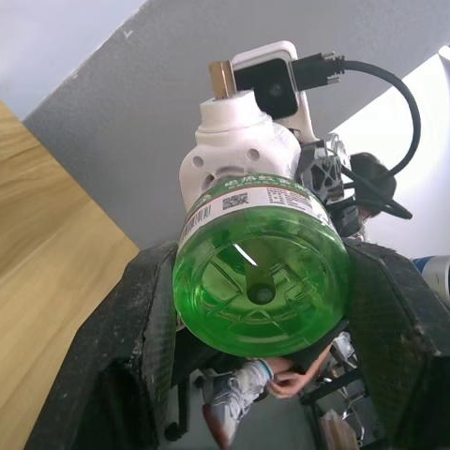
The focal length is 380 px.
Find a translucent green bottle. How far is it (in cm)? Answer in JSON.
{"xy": [261, 277], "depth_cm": 9.1}
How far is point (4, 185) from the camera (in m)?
0.401
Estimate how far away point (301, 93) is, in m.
0.239
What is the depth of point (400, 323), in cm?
6.3
